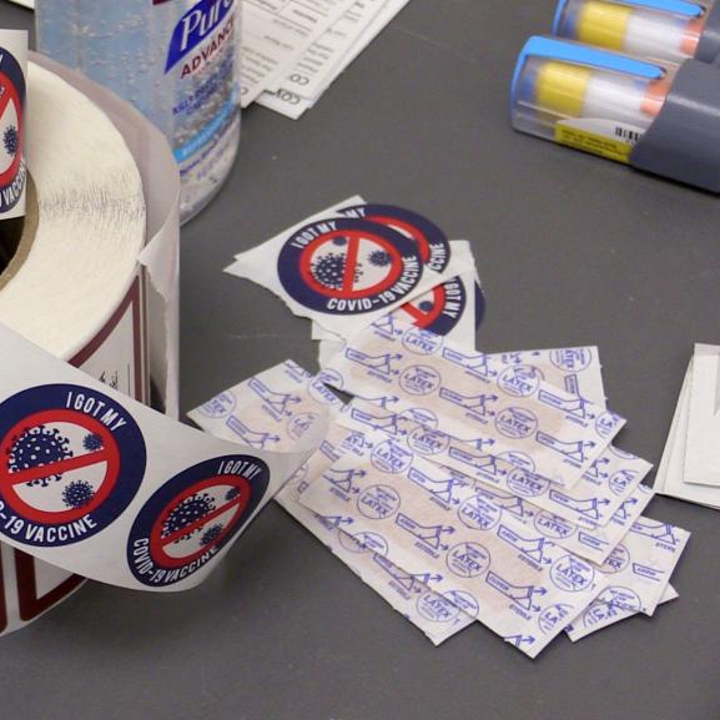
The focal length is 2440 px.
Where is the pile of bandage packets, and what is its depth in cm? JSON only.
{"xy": [448, 442], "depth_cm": 75.9}
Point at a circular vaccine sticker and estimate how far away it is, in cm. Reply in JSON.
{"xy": [56, 464], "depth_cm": 66.2}
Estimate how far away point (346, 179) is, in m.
0.86
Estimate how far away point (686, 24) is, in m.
0.87
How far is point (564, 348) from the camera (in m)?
0.79
